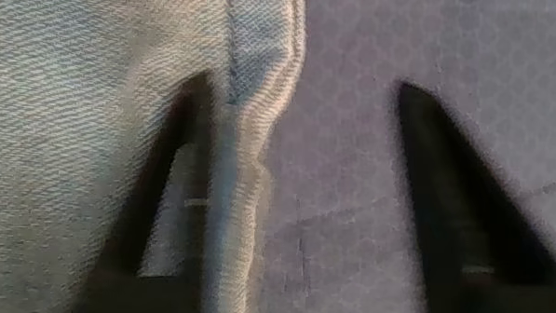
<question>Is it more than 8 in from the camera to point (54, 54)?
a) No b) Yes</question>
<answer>a) No</answer>
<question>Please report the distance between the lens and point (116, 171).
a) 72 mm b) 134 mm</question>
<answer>b) 134 mm</answer>
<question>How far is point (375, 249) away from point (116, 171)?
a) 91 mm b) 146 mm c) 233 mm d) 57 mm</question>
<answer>a) 91 mm</answer>
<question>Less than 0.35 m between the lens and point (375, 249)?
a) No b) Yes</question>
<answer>b) Yes</answer>
